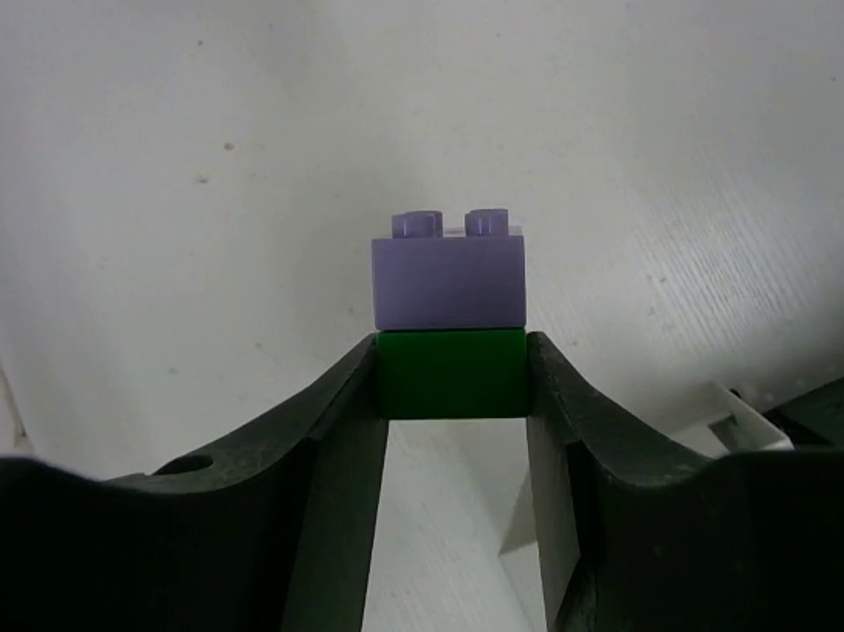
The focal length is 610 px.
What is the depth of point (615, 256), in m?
0.339
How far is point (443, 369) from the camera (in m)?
0.128
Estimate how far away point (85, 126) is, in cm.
39.8
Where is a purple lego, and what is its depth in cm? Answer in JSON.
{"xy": [454, 279], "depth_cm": 12.6}
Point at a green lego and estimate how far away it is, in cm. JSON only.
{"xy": [434, 372], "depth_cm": 12.9}
